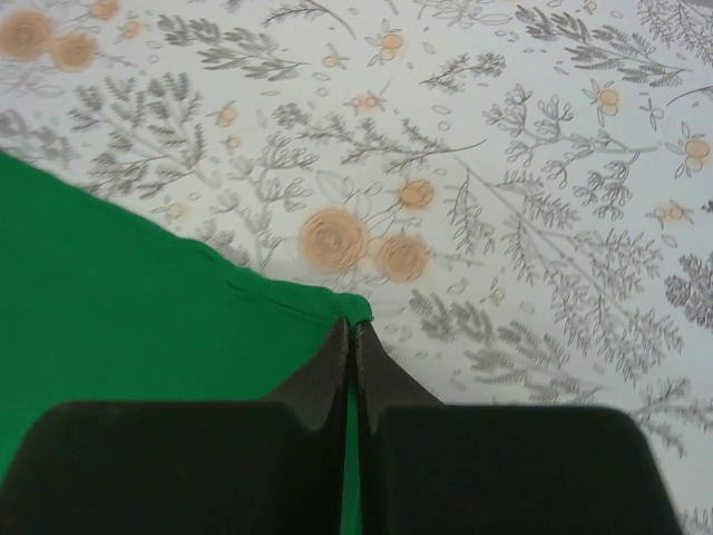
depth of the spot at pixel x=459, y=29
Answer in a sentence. The spot at pixel x=459, y=29 has a depth from the camera of 28.0cm.
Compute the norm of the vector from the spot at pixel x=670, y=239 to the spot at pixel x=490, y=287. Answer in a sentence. The straight-line distance between the spot at pixel x=670, y=239 and the spot at pixel x=490, y=287 is 10.4cm.
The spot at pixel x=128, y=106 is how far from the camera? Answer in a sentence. From the viewpoint of this photo, the spot at pixel x=128, y=106 is 27.8cm away.
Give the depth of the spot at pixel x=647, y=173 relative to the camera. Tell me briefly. The camera depth at the spot at pixel x=647, y=173 is 25.0cm.
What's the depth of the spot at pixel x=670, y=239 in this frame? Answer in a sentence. The distance between the lens and the spot at pixel x=670, y=239 is 24.1cm.
